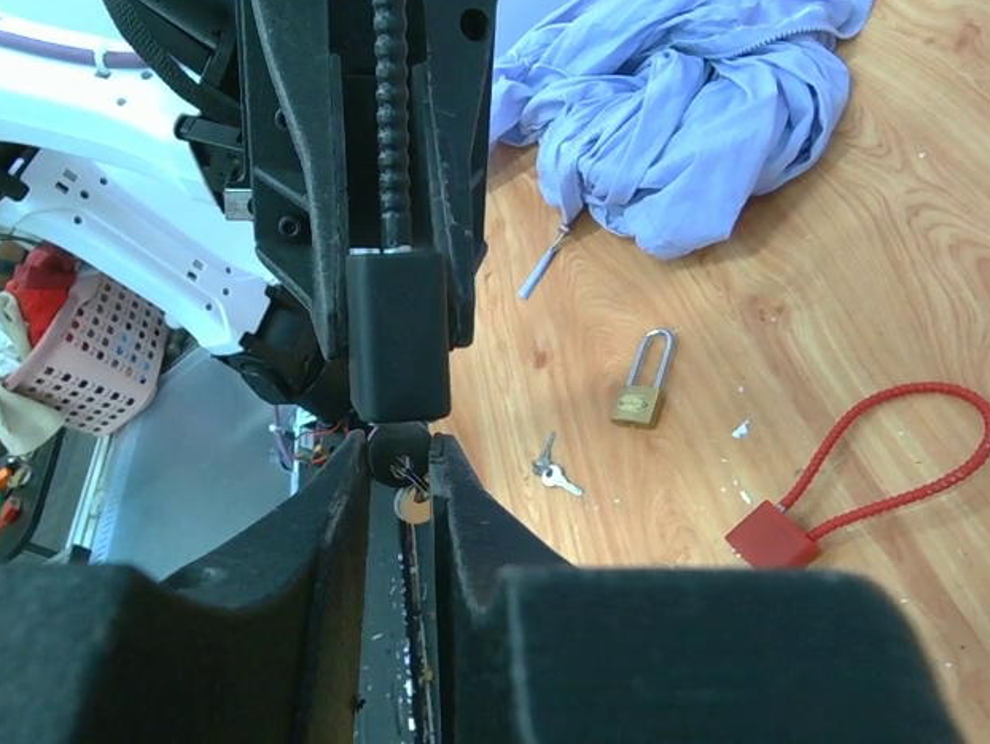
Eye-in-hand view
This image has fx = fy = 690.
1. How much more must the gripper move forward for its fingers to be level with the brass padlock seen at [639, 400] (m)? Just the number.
0.190
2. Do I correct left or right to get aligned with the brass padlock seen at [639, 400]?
right
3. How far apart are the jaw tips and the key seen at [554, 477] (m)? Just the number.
0.344
